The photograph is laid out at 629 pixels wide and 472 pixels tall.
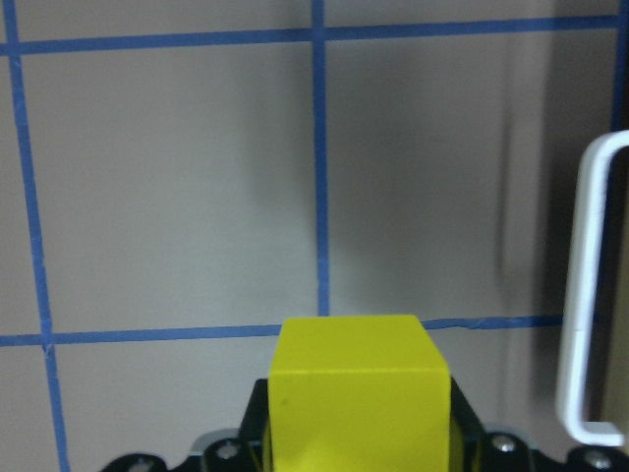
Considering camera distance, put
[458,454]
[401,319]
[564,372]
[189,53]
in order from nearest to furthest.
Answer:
[458,454]
[401,319]
[564,372]
[189,53]

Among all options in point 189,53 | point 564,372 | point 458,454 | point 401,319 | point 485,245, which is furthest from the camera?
point 485,245

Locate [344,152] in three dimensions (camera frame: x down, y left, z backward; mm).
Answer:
(-69, -22, -372)

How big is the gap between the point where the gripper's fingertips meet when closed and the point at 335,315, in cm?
23.2

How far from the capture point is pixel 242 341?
0.395m

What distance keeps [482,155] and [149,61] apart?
10.89 inches

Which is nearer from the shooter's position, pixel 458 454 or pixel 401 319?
pixel 458 454

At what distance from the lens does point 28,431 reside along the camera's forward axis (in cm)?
40.6

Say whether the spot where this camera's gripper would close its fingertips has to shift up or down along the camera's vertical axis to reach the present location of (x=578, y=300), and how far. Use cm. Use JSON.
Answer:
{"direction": "up", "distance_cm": 2.1}

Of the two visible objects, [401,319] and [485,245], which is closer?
[401,319]

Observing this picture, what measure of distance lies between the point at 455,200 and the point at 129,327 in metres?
0.297

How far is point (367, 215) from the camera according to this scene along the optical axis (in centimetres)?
37.9

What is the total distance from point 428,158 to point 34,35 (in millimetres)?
327

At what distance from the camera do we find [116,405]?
403mm

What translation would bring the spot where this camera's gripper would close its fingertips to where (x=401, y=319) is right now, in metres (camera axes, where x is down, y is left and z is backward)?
(-0.028, -0.018, -0.006)

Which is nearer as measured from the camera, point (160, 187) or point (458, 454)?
point (458, 454)

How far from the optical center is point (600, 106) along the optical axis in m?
0.369

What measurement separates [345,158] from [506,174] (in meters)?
0.134

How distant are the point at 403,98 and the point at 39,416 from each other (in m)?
0.418

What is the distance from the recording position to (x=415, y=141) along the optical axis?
14.60 inches

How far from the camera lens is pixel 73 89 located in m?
0.361

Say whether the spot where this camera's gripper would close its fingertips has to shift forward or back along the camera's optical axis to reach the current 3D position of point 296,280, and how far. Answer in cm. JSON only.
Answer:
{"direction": "forward", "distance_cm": 22.7}

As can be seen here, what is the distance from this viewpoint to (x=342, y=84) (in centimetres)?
36.4

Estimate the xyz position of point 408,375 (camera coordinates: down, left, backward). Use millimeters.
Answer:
(39, -26, -128)

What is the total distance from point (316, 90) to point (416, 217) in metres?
0.131

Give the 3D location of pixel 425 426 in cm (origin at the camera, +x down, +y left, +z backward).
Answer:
(5.4, -3.1, -13.0)

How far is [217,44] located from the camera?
35.7 cm
